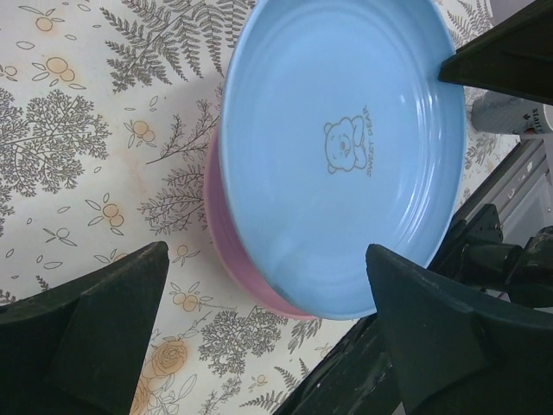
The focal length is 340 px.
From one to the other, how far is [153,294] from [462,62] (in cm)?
23.1

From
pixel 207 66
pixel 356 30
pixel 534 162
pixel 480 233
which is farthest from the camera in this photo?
pixel 534 162

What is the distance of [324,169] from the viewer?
197mm

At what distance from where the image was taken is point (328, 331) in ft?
1.11

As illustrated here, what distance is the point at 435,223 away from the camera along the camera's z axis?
240mm

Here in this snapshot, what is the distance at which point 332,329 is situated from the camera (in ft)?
1.12

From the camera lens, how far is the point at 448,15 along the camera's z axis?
0.42 m

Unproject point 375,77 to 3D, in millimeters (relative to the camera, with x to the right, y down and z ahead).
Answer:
(67, -84, 212)

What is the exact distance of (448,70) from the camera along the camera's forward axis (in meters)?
0.22

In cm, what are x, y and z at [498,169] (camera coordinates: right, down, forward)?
(35.1, -6.2, 51.3)

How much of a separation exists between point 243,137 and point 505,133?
431 millimetres

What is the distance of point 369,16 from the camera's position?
7.79 inches

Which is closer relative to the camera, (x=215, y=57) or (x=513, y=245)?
(x=215, y=57)

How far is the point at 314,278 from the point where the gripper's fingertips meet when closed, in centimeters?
5.1

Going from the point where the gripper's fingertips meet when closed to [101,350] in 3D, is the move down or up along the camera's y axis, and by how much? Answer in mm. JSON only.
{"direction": "down", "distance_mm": 20}

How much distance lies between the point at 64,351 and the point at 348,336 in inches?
12.87

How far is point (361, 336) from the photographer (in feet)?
1.21

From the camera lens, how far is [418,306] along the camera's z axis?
0.321 feet

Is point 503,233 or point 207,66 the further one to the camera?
point 503,233

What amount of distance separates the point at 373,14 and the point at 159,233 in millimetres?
201

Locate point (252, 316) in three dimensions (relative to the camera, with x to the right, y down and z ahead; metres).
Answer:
(-0.015, 0.091, 0.292)

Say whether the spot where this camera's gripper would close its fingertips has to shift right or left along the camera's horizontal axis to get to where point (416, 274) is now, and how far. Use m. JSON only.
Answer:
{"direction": "right", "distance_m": 0.047}

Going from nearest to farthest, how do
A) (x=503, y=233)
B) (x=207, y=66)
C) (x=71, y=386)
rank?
(x=71, y=386) < (x=207, y=66) < (x=503, y=233)

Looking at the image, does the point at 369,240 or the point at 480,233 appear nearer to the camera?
the point at 369,240

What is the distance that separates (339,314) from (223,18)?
0.23m

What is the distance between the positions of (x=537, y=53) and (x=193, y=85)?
0.22 m

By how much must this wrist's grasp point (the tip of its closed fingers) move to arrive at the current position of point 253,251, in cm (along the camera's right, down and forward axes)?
(-0.6, 0.0, 0.1)
